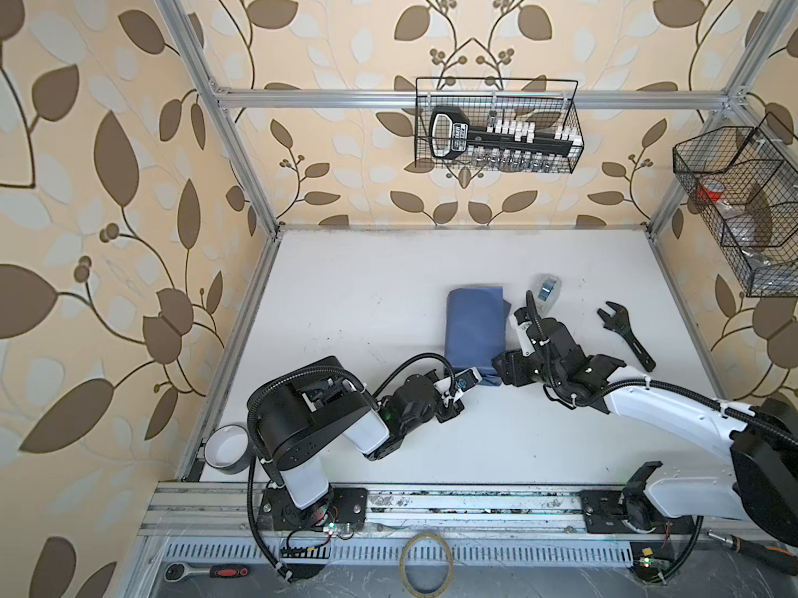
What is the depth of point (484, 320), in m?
0.943
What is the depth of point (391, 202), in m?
1.192
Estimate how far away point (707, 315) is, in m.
1.051
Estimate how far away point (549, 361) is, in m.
0.665
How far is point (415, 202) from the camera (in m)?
1.193
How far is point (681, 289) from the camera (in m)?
1.146
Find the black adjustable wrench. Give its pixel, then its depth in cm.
(618, 322), 100.7 cm
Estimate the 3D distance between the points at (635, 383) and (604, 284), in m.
0.567
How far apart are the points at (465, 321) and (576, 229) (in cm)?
54.8
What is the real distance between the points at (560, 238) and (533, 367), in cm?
56.8
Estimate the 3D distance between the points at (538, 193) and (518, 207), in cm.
7.3
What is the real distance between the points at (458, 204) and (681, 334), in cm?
68.0
